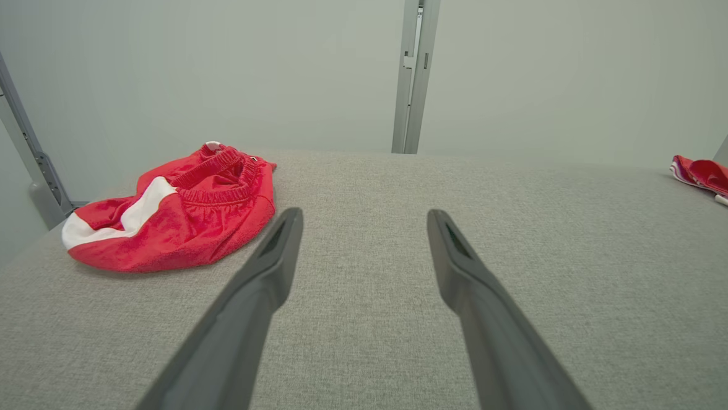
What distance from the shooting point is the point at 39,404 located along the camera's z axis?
0.170 meters

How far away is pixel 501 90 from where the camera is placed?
783 millimetres

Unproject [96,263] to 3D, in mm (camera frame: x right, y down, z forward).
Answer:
(-227, 50, 242)

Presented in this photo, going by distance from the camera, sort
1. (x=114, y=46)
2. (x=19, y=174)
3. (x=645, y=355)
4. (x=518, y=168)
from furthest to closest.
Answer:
(x=114, y=46), (x=19, y=174), (x=518, y=168), (x=645, y=355)

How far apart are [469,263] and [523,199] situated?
345 millimetres

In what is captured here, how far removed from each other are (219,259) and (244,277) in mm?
225

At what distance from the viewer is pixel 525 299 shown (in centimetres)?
25.0

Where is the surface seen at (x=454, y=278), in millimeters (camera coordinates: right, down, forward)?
(24, 20, 83)

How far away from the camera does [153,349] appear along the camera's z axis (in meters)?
0.202

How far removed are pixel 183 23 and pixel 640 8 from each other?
1.081 m

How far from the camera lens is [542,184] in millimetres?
427

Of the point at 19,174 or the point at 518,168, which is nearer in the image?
the point at 518,168

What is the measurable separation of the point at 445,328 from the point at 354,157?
1.074ft

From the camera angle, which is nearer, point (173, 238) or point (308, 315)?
point (308, 315)

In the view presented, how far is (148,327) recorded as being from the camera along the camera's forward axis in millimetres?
214

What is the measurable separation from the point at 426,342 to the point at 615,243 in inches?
9.69

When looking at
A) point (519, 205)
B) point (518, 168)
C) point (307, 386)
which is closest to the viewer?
point (307, 386)

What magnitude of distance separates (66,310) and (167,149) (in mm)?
728

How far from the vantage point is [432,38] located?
714 millimetres

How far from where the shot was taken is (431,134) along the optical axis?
2.755 ft

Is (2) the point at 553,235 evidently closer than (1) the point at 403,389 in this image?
No

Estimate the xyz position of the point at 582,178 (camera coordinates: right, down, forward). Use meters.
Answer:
(0.332, -0.041, 0.460)

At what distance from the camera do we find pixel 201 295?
0.784 feet
